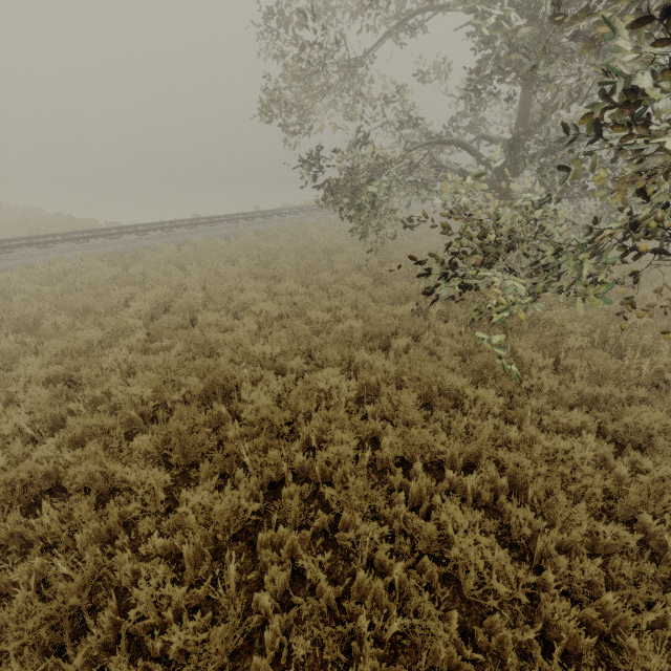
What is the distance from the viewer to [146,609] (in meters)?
2.85

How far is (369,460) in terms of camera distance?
15.5 ft

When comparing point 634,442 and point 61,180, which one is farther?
point 61,180

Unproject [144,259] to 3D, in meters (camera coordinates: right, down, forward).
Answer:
(-7.40, -2.94, 12.97)

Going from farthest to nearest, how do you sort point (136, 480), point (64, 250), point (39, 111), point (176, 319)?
point (39, 111) > point (64, 250) > point (176, 319) > point (136, 480)

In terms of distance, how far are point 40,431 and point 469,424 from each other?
6.50 m

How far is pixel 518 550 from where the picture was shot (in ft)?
11.9

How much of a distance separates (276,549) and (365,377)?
3.04 meters

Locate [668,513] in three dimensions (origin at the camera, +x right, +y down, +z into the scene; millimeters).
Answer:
(3880, 2071, 3910)

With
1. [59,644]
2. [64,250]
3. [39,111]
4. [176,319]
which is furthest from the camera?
[39,111]

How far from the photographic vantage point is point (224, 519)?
3561mm

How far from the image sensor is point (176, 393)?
17.3ft

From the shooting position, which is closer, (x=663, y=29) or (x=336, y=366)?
(x=663, y=29)

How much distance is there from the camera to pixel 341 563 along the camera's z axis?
3498 mm

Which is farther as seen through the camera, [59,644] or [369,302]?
[369,302]

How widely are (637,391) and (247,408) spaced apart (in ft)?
21.8

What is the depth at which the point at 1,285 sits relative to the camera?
926 centimetres

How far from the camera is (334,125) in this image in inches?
380

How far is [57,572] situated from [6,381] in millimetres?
3834

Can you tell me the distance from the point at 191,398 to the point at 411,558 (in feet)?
13.2

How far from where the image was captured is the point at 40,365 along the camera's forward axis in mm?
6191
